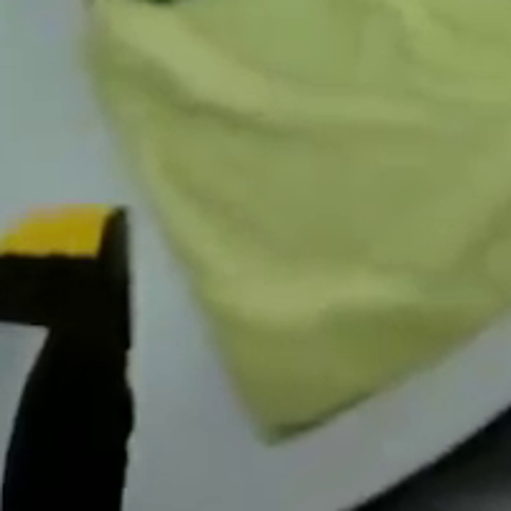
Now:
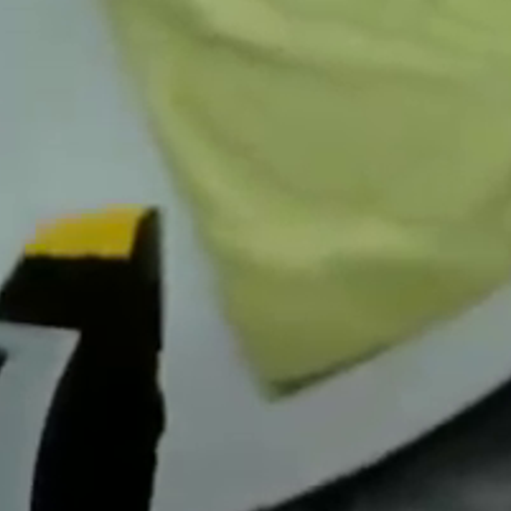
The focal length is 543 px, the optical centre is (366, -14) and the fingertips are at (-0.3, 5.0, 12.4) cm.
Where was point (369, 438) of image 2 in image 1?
[365, 478]
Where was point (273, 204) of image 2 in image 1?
[259, 261]
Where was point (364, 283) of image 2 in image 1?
[352, 333]
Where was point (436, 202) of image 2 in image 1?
[419, 250]
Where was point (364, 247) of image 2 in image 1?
[352, 299]
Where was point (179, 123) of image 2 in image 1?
[168, 191]
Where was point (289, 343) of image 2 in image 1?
[286, 389]
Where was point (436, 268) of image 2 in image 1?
[421, 315]
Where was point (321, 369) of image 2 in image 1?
[317, 414]
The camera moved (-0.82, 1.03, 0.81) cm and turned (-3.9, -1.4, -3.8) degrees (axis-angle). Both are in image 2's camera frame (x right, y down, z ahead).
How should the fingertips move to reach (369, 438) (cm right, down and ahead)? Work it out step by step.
Same point in image 1: (365, 478)
Lens distortion: too large to triangulate
Depth by eye ~ 13.2 cm
Right of the camera ~ 0.1 cm
Down from the camera ~ 14.9 cm
Offset = (right, down, depth) - fingertips = (0.1, 14.9, 13.2) - (-0.3, 5.0, 12.4) = (0.4, 9.9, 0.8) cm
Between the fingers? no
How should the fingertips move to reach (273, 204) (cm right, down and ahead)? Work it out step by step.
Same point in image 1: (259, 261)
Lens distortion: too large to triangulate
Depth by eye ~ 18.7 cm
Right of the camera ~ -3.4 cm
Down from the camera ~ 8.0 cm
Offset = (right, down, depth) - fingertips = (-3.4, 8.0, 18.7) - (-0.3, 5.0, 12.4) = (-3.1, 3.0, 6.3) cm
Between the fingers? no
